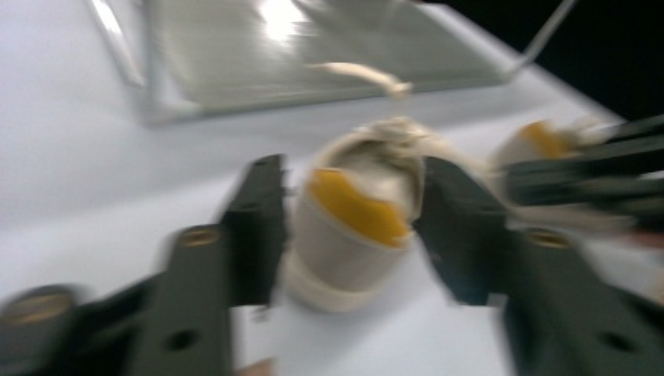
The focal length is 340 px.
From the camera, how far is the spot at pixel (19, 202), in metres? 0.160
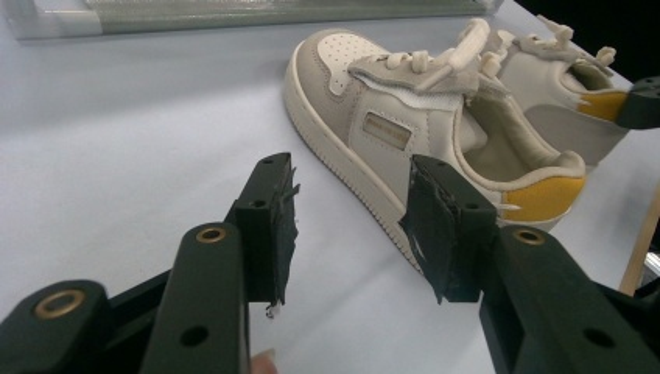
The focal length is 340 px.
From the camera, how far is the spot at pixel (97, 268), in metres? 0.113
